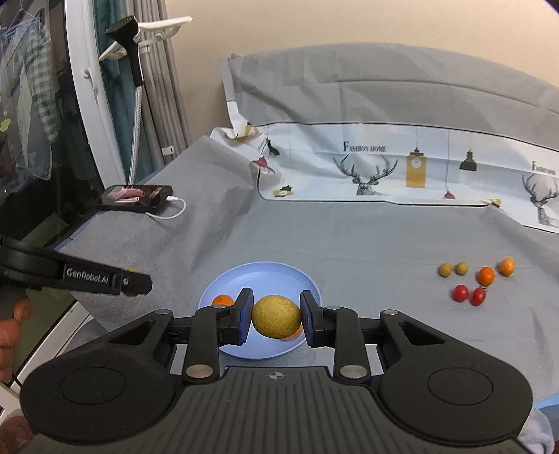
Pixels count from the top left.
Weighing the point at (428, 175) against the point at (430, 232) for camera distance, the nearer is the point at (430, 232).
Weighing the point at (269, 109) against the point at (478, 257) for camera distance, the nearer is the point at (478, 257).
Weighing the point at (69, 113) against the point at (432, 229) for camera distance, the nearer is the point at (432, 229).
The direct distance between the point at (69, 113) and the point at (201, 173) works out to 1.240m.
